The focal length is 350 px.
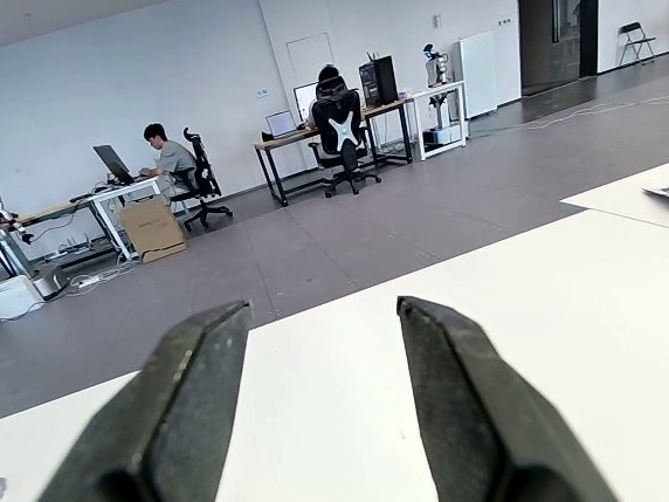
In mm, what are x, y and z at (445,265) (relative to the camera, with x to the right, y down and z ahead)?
(131, 17, 420)

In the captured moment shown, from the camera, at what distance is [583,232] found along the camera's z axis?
0.408 meters

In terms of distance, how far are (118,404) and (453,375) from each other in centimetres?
5.8

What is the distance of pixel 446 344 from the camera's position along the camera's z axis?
0.069 m

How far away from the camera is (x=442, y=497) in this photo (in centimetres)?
6.9

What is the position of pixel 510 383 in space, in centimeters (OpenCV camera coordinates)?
(3.0, 2.3, 6.0)

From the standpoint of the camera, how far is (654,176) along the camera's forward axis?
1.625ft

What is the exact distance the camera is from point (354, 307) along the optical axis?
0.381m

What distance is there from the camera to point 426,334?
7.8 centimetres

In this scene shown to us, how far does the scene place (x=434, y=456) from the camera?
0.242ft

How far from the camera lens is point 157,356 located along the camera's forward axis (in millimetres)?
67

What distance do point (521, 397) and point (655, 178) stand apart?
606mm

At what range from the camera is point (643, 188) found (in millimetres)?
468

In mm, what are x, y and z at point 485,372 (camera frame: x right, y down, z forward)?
(27, 22, 62)
